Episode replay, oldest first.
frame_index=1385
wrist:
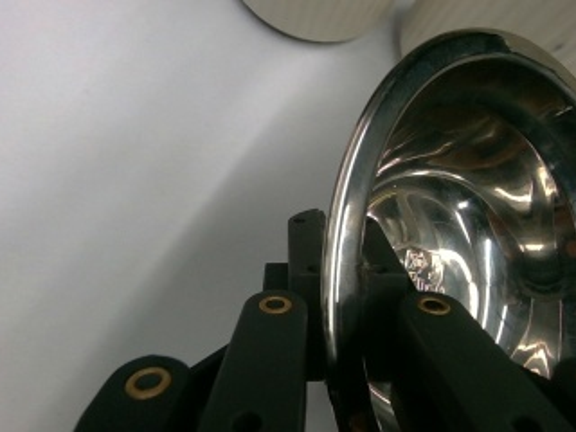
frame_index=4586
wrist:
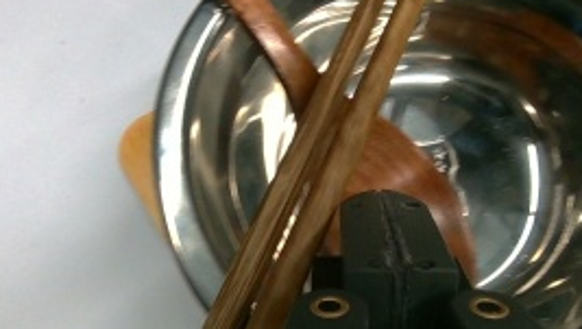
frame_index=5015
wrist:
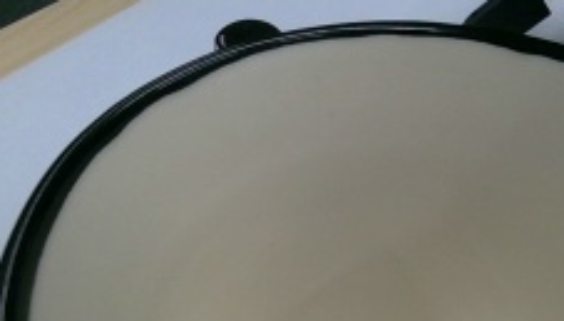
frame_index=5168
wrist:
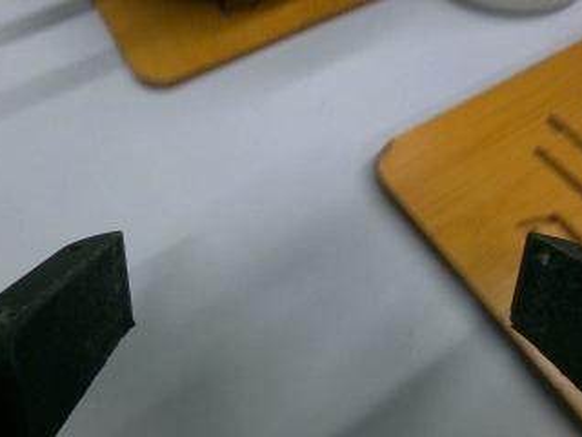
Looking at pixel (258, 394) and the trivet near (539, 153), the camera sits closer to pixel (258, 394).
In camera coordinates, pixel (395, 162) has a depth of 5.3 inches.
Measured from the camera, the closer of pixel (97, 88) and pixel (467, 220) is pixel (467, 220).
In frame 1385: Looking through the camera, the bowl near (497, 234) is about 5.6 inches away.
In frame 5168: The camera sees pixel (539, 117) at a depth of 5.7 inches.
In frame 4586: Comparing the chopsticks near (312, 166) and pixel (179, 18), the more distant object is pixel (179, 18).
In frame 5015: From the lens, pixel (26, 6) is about 76.1 inches away.
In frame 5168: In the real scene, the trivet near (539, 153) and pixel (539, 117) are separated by 0.7 inches, point to point.
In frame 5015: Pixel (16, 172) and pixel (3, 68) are 5.0 inches apart.
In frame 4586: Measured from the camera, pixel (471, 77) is 6.0 inches away.
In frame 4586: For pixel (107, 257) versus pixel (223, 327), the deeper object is pixel (107, 257).
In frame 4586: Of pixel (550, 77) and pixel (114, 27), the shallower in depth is pixel (550, 77).
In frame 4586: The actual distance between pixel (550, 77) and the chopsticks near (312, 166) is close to 3.6 inches.
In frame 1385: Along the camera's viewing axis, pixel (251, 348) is 2.4 inches out.
